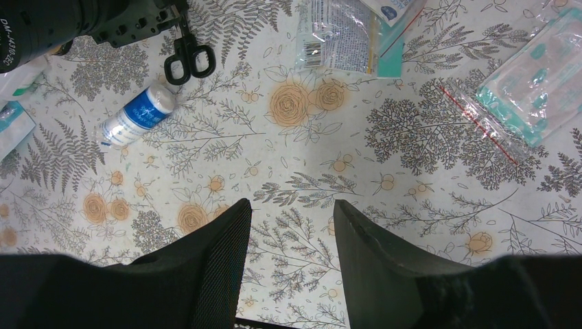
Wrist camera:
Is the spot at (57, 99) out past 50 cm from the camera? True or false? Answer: false
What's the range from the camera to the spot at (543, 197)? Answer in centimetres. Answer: 24.0 cm
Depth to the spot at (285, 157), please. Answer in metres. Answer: 0.301 m
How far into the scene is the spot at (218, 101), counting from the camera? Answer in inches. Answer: 12.4 in
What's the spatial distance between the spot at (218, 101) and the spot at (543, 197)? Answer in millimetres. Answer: 309 mm
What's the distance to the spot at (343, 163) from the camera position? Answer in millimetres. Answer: 285 mm
